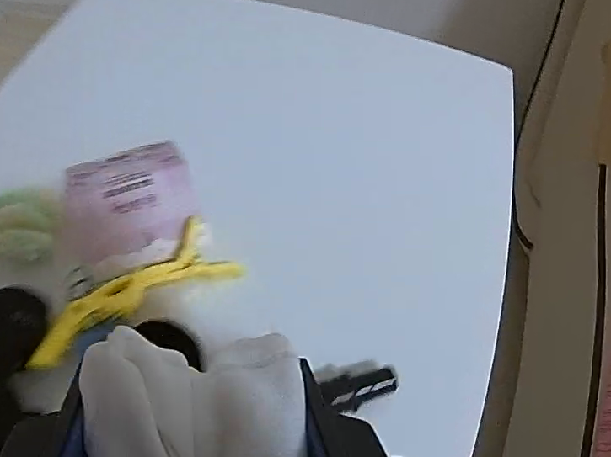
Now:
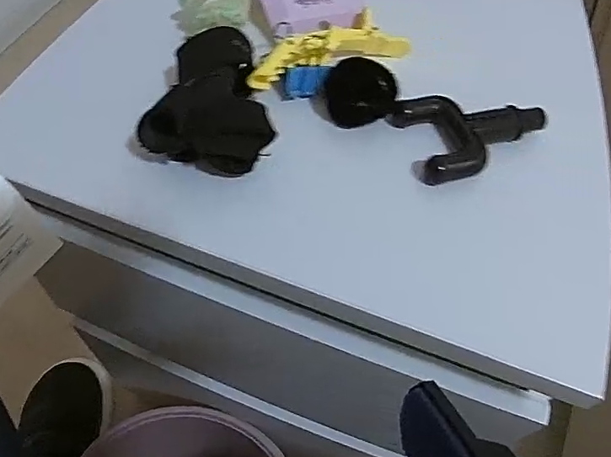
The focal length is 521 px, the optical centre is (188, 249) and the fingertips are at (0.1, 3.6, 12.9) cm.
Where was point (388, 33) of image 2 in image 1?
[214, 261]
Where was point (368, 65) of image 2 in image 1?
[169, 336]
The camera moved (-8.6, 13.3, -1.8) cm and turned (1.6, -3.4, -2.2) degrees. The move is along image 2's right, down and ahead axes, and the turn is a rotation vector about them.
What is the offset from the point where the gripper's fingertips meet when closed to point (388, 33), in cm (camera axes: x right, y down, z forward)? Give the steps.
Match in image 1: (214, 261)
Lens distortion: too large to triangulate
Estimated depth: about 28.2 cm
Right of the camera: about 12.3 cm
Down from the camera: about -13.3 cm
Offset = (right, down, depth) - fingertips = (12.3, -13.3, 28.2) - (0.1, 3.6, 12.9) = (12.2, -16.9, 15.3) cm
Between the fingers? no
